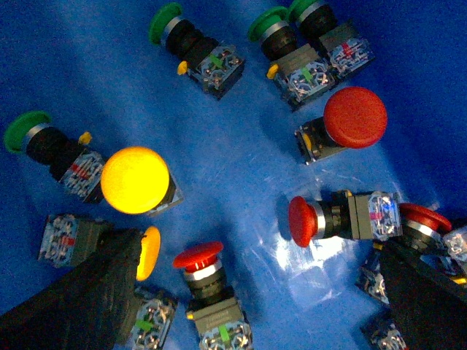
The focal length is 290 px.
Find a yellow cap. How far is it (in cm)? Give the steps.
Position in the image: (135, 173)
Opposite edges: (134, 146), (134, 214)
Size in pixels = 214 - 146 = 68 px
True size ≈ 3.8 cm
Distance = focal length · true size / size in pixels = 290 · 3.8 / 68 = 16.2 cm
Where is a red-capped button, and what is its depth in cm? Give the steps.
Position in the image: (355, 114)
Opposite edges: (324, 117), (387, 117)
Size in pixels = 387 - 324 = 63 px
True size ≈ 3.7 cm
Distance = focal length · true size / size in pixels = 290 · 3.7 / 63 = 17.0 cm
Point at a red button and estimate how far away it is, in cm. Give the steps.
Position in the image: (200, 257)
Opposite edges: (174, 267), (222, 247)
Size in pixels = √((222 - 174)² + (267 - 247)²) = 52 px
True size ≈ 3.5 cm
Distance = focal length · true size / size in pixels = 290 · 3.5 / 52 = 19.5 cm
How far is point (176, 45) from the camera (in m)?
0.23
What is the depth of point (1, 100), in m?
0.24
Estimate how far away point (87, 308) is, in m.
0.07
